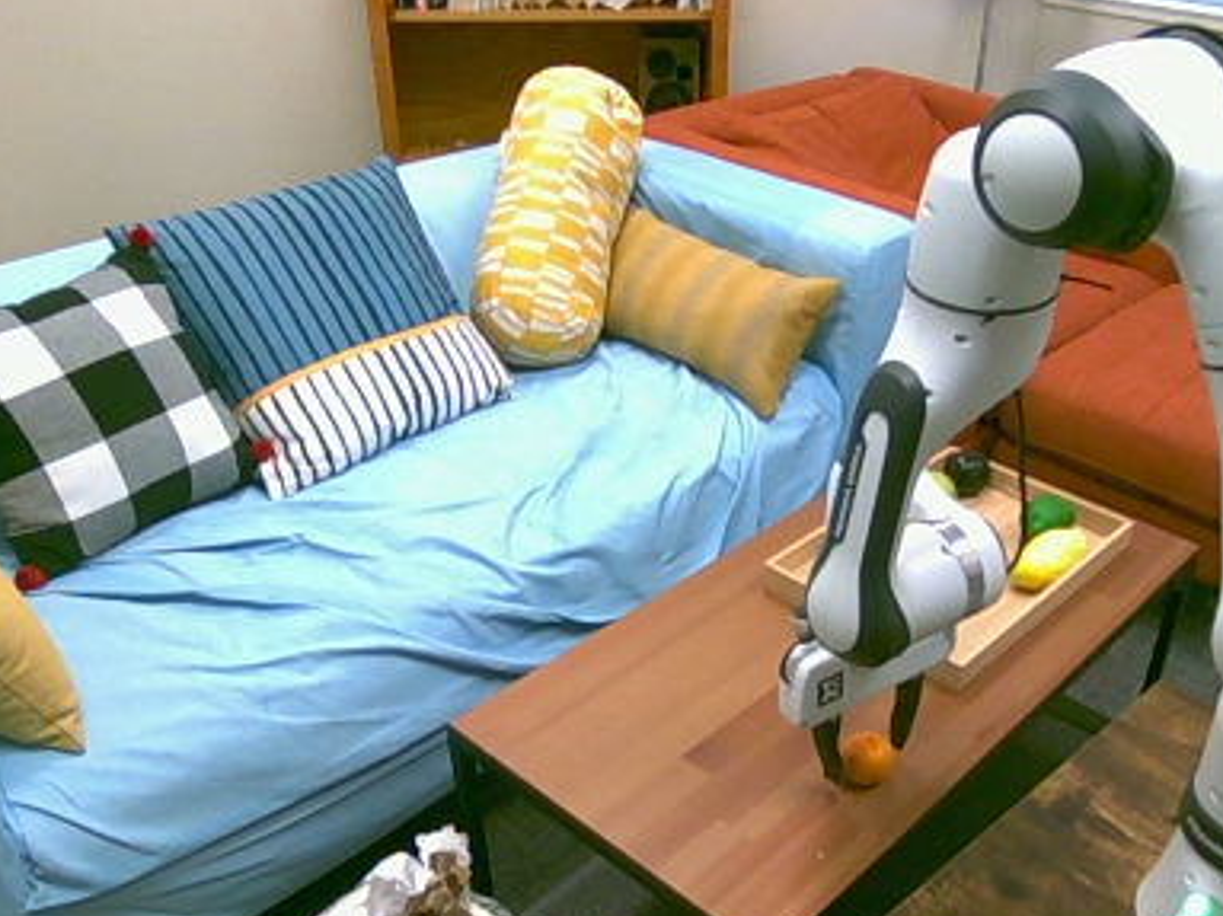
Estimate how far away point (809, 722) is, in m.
1.174
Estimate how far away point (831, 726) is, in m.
1.206
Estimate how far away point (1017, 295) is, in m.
0.883
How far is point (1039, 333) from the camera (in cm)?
91.5
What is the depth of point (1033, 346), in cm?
91.9
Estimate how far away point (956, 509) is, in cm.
106.4
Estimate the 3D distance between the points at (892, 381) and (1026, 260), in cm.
12.5
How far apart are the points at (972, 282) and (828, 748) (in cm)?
50.5
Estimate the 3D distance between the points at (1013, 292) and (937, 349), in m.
0.066
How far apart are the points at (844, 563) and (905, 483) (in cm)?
9.5
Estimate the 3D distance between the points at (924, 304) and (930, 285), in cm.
1.4
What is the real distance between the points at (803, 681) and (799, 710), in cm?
3.0
